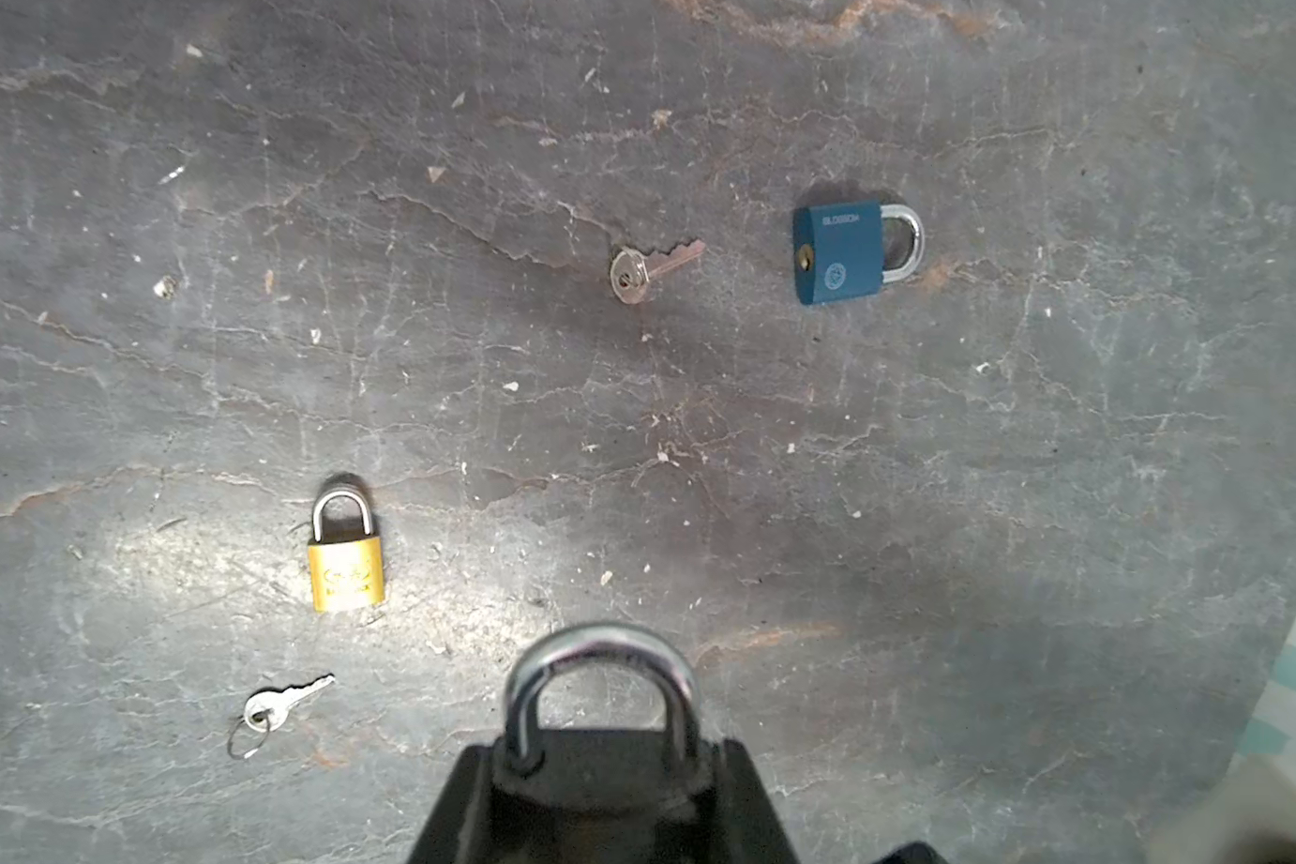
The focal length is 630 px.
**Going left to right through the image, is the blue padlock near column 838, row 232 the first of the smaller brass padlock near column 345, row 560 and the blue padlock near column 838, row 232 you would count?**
no

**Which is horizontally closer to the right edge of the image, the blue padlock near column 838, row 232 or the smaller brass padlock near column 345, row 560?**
the blue padlock

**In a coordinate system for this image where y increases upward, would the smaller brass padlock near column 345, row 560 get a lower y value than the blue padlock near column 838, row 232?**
yes

